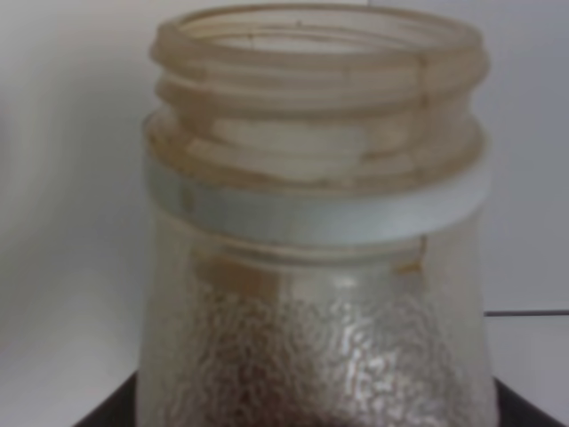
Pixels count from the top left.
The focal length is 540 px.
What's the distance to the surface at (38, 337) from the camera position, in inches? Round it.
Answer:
8
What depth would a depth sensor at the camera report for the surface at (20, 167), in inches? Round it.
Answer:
8
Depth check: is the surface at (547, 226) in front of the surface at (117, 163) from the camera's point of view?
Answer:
no
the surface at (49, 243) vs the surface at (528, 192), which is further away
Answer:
surface at (528, 192)
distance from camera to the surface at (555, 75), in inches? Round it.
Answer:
13
